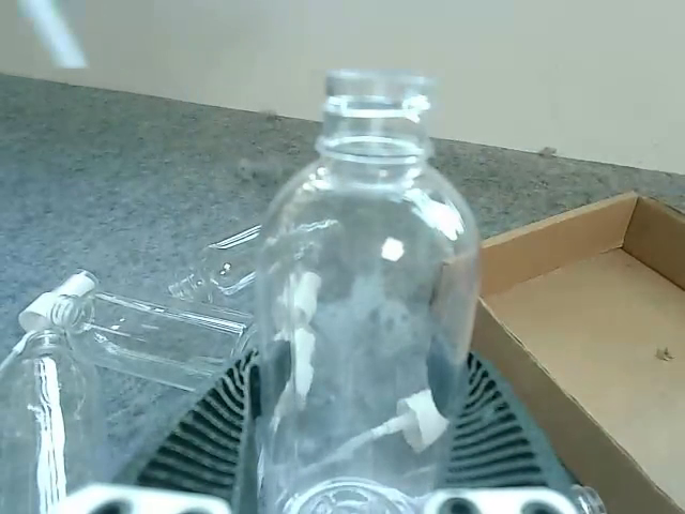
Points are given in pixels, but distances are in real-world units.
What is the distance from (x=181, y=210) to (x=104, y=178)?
0.089m

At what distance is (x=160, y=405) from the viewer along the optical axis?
23.5cm

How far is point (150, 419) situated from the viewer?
23.0cm

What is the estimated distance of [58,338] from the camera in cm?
26.7

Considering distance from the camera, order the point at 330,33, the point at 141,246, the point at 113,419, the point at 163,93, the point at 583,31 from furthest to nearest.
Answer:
the point at 163,93 > the point at 330,33 > the point at 583,31 > the point at 141,246 > the point at 113,419

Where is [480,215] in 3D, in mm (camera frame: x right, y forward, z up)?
(93, 362, 31)

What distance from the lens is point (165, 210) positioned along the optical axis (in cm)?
36.5

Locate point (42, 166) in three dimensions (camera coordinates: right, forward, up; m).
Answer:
(-0.269, 0.415, 0.078)

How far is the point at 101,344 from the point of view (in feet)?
0.867

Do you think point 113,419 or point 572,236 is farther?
point 572,236

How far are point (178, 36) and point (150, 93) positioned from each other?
81mm

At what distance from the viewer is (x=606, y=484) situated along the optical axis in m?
0.188

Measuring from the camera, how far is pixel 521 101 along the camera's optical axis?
1.362 feet

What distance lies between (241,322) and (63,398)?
0.093 meters

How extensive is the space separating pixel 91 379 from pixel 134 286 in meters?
0.070

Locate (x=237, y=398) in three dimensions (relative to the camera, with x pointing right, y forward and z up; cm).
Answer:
(-2.5, 10.2, -3.0)

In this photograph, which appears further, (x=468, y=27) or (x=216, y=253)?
(x=468, y=27)

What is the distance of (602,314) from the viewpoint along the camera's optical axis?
0.929 ft

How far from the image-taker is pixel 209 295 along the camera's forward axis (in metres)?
0.295

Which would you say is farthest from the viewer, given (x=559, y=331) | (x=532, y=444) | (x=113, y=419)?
(x=559, y=331)

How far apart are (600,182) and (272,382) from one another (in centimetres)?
36.9

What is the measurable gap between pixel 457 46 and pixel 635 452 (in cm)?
32.6

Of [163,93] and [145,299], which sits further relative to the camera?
[163,93]
